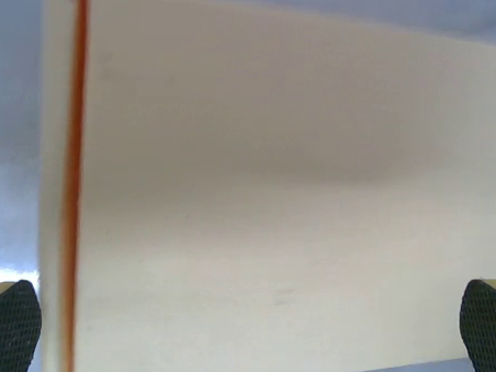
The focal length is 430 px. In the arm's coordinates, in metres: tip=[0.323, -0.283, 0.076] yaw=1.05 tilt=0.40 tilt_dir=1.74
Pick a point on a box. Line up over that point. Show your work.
Box: pixel (306, 205)
Going straight down, the gripper lands at: (226, 266)
Error right in the picture ≈ 0.022 m
Error up in the picture ≈ 0.014 m
Picture right, in the arm's axes = (cos(yaw), sin(yaw)) = (cos(1.05), sin(1.05)) = (0.498, 0.867)
Picture up, in the arm's axes = (-sin(yaw), cos(yaw)) = (-0.867, 0.498)
Move = error right · picture right + error up · picture up = 0.022 · (0.498, 0.867) + 0.014 · (-0.867, 0.498) = (-0.001, 0.026) m
New position = tip + move = (0.323, -0.283) + (-0.001, 0.026) = (0.322, -0.257) m
Distance to move = √((-0.001)² + 0.026²) = 0.026 m
Lined up to begin with (within 0.02 m)? 0.026 ≥ 0.02, so no
